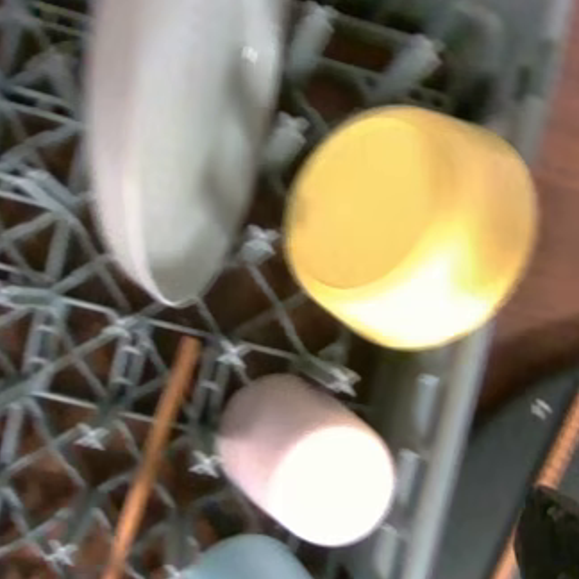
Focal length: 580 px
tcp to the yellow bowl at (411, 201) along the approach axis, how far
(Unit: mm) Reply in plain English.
Around 171 mm forward.
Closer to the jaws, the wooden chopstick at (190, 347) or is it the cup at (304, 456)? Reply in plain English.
The cup.
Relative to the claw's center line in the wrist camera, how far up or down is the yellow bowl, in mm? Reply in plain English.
Looks like 8 mm up.
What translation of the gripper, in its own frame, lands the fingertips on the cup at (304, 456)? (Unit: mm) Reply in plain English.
The gripper should go 28 mm right, 94 mm down and 129 mm forward.
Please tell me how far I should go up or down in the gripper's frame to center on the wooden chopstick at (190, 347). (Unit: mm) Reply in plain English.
Move 91 mm down.
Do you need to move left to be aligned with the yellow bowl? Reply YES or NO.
NO
